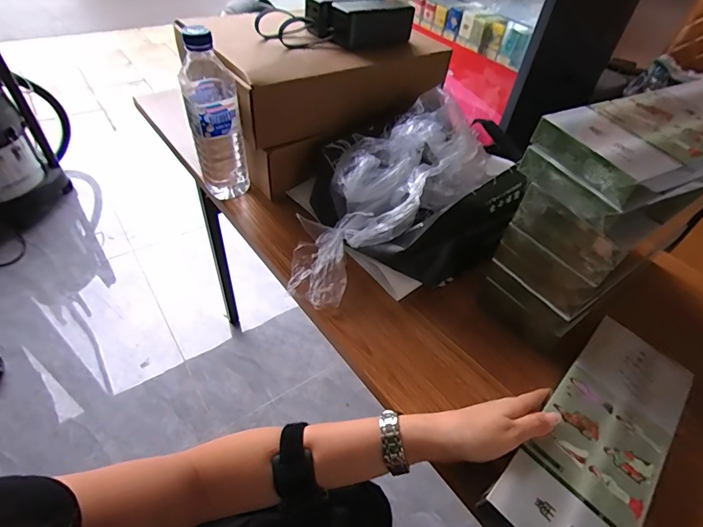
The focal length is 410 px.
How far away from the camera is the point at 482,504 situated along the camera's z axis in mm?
327

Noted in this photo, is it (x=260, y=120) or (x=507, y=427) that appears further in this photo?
(x=260, y=120)

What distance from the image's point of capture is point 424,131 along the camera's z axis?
1.667 ft

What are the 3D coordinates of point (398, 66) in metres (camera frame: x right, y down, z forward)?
(0.067, -0.285, 0.588)

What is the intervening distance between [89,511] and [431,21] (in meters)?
1.81

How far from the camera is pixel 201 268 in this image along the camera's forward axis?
58.58 inches

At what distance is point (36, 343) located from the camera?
4.032ft

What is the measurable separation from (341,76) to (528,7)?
7.492ft

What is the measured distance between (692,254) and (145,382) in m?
1.92

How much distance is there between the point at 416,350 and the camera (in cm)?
46.3

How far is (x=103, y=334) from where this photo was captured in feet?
4.21

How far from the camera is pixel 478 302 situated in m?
0.52

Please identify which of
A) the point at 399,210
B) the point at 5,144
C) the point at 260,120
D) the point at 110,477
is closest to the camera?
the point at 110,477

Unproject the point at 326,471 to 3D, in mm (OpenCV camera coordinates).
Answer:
(-22, 180, 352)

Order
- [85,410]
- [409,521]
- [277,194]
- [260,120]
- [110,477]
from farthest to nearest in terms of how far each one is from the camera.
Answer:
[85,410] → [409,521] → [277,194] → [260,120] → [110,477]

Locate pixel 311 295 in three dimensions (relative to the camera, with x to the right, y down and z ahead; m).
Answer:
(-0.049, 0.039, 0.496)

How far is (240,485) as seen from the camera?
34.7cm

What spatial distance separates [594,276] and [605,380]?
11.8cm

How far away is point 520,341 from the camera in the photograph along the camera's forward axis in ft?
1.64

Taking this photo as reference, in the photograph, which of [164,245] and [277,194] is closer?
[277,194]

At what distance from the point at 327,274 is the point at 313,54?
315mm

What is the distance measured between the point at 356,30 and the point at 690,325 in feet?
2.03

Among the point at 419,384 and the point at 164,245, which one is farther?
the point at 164,245
